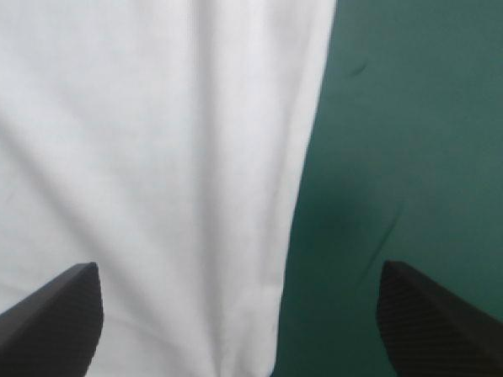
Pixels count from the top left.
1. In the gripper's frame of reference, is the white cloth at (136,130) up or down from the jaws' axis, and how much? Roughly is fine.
1in up
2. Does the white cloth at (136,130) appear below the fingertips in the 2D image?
no
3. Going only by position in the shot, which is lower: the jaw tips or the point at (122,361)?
the point at (122,361)
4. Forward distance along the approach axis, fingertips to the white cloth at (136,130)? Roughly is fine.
4in
